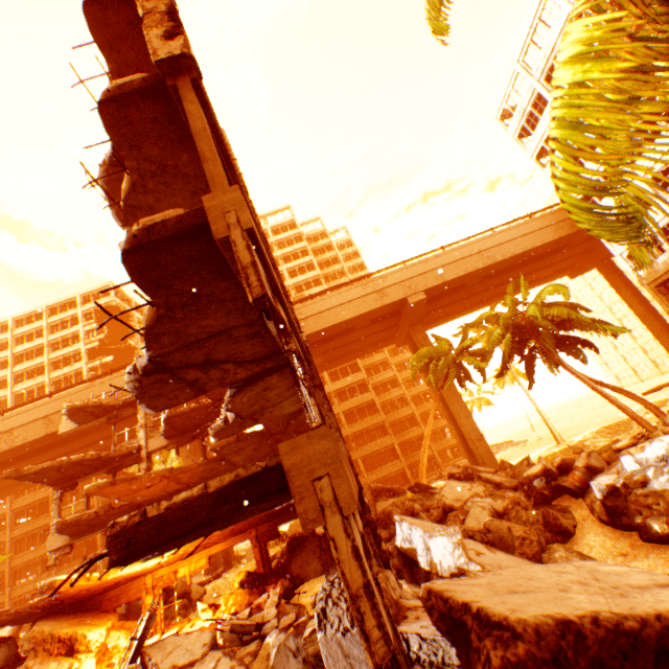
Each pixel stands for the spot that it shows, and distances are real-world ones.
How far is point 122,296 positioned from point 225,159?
2226 inches

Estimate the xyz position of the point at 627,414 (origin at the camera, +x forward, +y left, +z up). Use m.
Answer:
(18.52, -16.23, -4.43)

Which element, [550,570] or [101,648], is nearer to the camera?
[550,570]

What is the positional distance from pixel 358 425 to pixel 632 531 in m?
35.5

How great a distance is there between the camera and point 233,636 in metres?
9.31

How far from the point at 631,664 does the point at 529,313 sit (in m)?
22.3

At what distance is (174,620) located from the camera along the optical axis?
1488 centimetres

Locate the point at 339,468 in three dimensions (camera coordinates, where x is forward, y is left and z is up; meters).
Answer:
(2.70, -0.04, -1.08)

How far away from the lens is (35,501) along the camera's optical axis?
3956 centimetres

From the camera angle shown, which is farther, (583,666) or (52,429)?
(52,429)

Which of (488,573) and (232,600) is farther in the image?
(232,600)

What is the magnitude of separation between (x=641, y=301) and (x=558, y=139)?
44442mm

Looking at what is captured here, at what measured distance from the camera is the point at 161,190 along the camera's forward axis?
638 centimetres

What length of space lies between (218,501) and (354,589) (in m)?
1.36

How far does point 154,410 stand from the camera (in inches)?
309

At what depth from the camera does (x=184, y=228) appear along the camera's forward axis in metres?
3.84

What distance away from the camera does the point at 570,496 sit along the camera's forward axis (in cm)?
1102

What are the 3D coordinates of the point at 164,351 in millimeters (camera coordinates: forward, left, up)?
(5883, 2987, -303)

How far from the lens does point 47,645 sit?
12.3 meters

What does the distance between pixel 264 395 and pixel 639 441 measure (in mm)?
13640

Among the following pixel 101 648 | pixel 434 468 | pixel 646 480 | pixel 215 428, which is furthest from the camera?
pixel 434 468

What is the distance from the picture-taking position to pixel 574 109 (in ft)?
9.71

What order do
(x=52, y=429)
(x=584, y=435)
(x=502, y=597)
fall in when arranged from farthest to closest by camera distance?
(x=584, y=435) → (x=52, y=429) → (x=502, y=597)
